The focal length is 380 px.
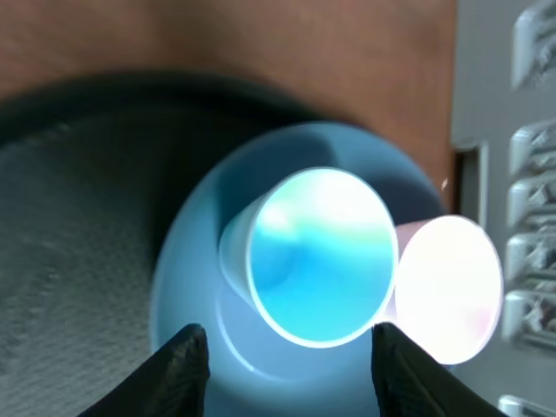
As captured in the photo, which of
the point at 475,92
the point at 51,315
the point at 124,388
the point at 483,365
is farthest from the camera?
the point at 475,92

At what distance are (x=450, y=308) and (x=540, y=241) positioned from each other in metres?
0.112

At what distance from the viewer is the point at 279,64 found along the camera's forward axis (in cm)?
26.4

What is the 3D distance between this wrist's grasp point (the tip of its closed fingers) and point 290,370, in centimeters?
16.7

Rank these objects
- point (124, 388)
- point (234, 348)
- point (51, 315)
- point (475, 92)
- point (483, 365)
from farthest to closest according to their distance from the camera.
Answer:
1. point (475, 92)
2. point (483, 365)
3. point (234, 348)
4. point (51, 315)
5. point (124, 388)

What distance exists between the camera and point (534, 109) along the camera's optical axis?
0.868 ft

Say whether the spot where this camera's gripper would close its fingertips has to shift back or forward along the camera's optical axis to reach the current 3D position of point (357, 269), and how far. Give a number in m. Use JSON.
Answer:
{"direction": "forward", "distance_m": 0.103}

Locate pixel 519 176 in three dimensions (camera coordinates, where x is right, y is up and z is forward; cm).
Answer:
(17.8, 2.4, 26.9)

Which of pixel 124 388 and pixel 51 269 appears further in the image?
pixel 51 269

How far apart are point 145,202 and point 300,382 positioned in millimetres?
153

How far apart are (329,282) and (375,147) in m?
0.088

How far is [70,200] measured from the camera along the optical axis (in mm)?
203

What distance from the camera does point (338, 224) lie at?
20.8 cm

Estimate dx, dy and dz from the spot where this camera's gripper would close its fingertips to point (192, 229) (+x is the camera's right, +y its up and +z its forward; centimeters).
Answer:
(-4.6, 2.3, 10.1)

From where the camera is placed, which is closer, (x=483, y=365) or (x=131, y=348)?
(x=131, y=348)

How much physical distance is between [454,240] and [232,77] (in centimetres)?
17.0

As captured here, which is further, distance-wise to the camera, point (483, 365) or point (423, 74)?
point (423, 74)

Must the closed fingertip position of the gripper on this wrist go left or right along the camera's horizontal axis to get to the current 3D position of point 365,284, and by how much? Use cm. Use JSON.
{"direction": "right", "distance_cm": 4.2}

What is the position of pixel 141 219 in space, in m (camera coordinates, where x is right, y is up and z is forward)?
(-0.078, -0.006, 0.218)

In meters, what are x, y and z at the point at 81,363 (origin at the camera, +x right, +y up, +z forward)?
(-0.104, -0.082, 0.201)

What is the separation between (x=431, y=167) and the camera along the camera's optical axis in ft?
1.039

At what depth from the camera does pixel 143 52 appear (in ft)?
0.743

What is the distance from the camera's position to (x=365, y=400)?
0.247 m

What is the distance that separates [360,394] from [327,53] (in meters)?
0.244

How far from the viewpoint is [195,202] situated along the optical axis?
0.602ft

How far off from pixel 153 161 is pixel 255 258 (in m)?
0.085

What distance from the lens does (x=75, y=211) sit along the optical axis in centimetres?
20.4
